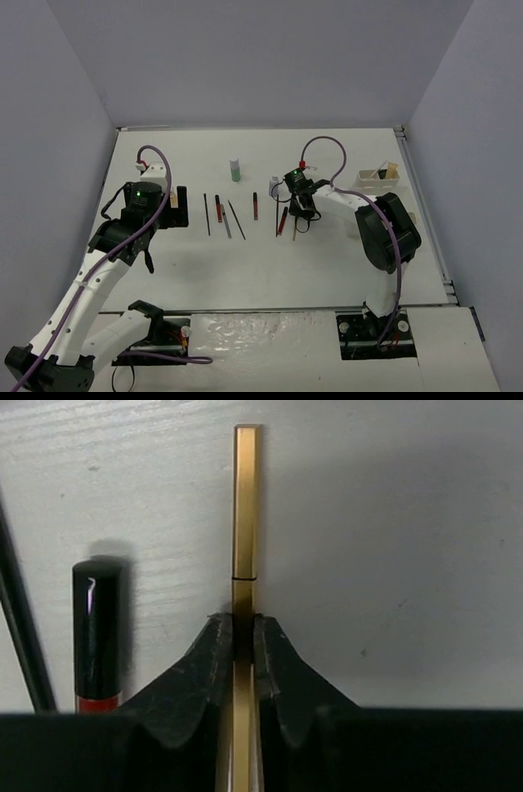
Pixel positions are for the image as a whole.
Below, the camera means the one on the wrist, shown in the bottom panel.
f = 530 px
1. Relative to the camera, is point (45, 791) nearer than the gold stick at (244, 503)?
Yes.
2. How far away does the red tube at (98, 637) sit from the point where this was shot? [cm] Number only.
14.4
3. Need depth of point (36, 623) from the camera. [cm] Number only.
15.5
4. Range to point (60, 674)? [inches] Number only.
6.3
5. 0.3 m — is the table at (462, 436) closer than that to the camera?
Yes.
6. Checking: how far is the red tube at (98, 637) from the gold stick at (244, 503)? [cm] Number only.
5.5
